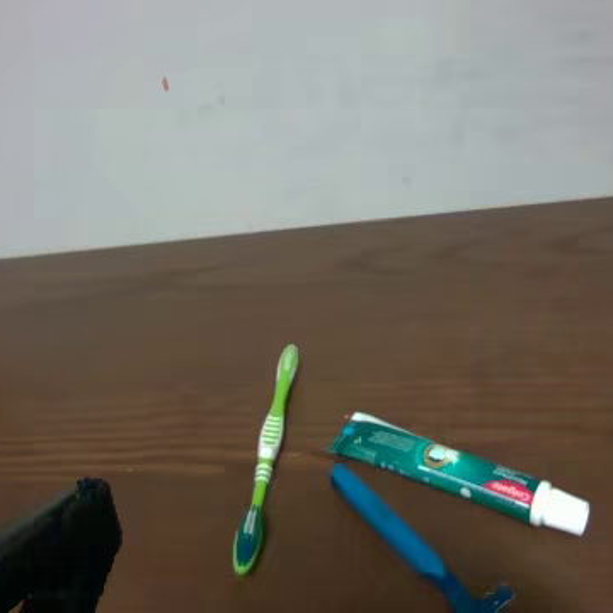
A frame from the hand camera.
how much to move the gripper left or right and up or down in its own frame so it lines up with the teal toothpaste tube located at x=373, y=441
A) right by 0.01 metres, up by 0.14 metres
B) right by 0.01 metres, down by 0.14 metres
B

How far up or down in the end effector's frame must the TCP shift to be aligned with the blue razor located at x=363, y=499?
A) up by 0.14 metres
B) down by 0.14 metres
B

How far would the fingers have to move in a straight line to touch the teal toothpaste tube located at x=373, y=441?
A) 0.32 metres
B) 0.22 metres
B

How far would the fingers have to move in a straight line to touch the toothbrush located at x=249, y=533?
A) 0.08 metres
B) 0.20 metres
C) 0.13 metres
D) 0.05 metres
B

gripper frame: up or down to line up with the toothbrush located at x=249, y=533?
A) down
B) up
A

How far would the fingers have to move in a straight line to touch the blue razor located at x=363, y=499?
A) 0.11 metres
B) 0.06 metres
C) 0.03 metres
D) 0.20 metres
D

